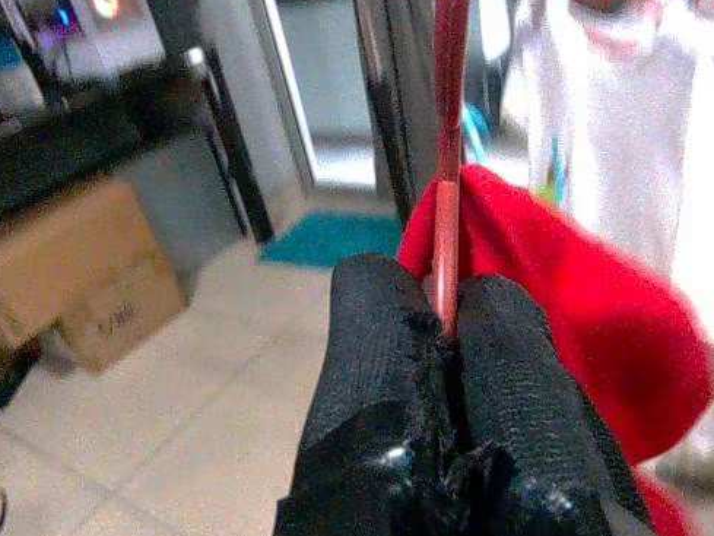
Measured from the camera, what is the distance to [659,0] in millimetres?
546

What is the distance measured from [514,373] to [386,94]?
2.374 feet

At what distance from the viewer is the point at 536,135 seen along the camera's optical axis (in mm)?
757

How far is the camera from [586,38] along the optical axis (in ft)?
1.972

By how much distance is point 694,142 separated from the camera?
47.0cm

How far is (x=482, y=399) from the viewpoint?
0.215ft

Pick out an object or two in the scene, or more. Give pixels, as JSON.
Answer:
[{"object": "red hanger", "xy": [447, 111]}]

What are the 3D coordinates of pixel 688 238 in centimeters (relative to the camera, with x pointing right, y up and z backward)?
(28.7, 2.5, -49.0)

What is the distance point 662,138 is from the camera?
53.3cm

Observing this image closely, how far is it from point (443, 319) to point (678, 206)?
21.64 inches

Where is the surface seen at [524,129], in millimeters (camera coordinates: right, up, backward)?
(230, 189, -781)

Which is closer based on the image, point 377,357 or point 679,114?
point 377,357

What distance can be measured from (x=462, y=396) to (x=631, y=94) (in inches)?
22.52

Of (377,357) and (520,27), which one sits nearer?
(377,357)

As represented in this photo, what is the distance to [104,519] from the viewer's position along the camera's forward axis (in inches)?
46.22

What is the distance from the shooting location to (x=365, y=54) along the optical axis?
72.6 centimetres

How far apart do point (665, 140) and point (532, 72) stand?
24.2 centimetres

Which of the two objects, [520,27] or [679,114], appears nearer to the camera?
[679,114]
